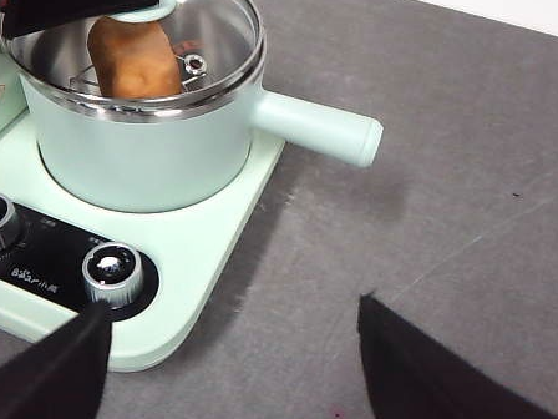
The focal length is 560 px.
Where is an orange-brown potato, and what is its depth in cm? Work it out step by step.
Location: (135, 60)
Edge pixels: (91, 60), (175, 55)
Apparent size = √((175 − 91)² + (60 − 55)²) = 84 px
Actual size ≈ 5.6 cm
Distance from the camera = focal length × actual size ÷ apparent size = 560 × 5.6 ÷ 84 = 37.3 cm
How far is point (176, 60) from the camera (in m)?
0.370
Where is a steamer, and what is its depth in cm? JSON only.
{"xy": [151, 151], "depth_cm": 33.4}
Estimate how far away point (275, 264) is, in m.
0.424
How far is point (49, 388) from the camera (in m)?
0.089
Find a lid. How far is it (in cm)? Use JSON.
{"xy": [211, 21], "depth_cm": 39.4}
